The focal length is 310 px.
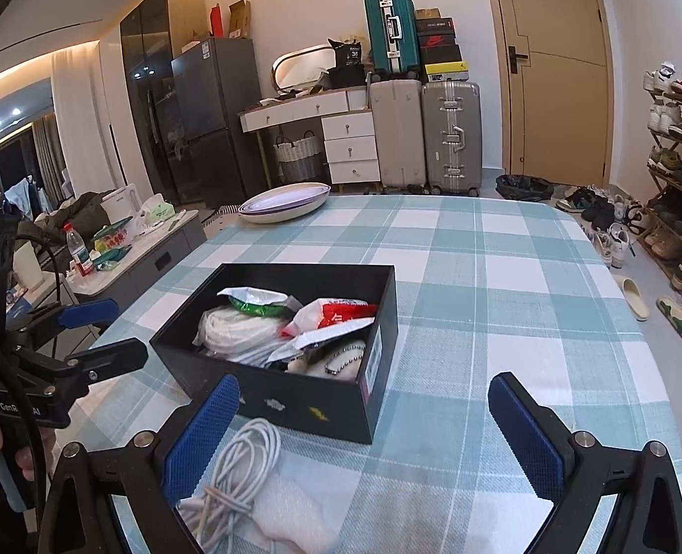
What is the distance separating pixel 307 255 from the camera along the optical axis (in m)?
0.440

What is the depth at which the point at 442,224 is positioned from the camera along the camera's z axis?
0.464 m

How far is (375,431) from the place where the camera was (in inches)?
7.75

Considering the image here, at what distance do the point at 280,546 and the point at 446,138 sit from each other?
185.7 centimetres

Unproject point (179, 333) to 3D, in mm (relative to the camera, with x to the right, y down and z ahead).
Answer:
(-142, 47, 235)

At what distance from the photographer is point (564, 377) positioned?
0.631 ft

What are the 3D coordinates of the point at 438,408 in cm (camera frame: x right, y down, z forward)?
(7.2, 9.8, 20.2)

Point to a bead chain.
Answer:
(344,361)

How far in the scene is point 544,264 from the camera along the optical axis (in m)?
0.329

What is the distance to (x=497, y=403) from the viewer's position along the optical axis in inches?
3.73

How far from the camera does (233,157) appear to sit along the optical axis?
2.102 metres

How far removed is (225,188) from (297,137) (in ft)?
2.343

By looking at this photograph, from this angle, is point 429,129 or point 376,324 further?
point 429,129

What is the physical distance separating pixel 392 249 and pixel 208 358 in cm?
29.8

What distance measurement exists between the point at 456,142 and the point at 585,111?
1182mm

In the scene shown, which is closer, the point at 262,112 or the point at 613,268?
the point at 613,268

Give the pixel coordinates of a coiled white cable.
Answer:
[239,467]

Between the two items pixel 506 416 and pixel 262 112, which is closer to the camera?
pixel 506 416

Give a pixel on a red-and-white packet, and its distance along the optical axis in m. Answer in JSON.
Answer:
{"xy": [337, 315], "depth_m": 0.228}

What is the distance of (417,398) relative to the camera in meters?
0.214
